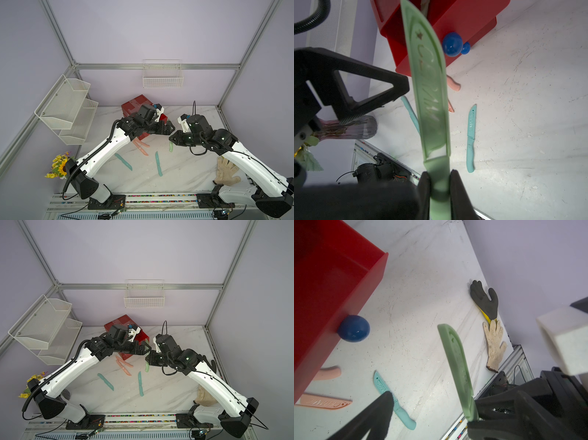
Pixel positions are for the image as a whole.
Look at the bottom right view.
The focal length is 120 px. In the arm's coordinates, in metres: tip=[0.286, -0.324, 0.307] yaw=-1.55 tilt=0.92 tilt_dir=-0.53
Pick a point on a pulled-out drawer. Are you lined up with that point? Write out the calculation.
Pulled-out drawer: pixel (320, 344)
Where the gripper would land if lowered straight down: (394, 375)
Offset right in the image ~ -0.100 m
Offset up in the image ~ 0.042 m
Image right, in the arm's axes = (cos(yaw), sin(yaw)) = (cos(-1.55), sin(-1.55)) = (0.021, -1.000)
Image up, in the arm's axes = (-sin(yaw), cos(yaw)) = (1.000, 0.021)
Move = offset right * image right + offset up * image up = -0.100 * (0.021, -1.000) + 0.042 * (1.000, 0.021) = (0.040, 0.101) m
Target = tip + move = (0.286, -0.324) + (0.040, 0.101) = (0.326, -0.223) m
Length of the move = sqrt(0.040**2 + 0.101**2) = 0.109 m
Lined up (within 0.02 m)? 0.109 >= 0.02, so no
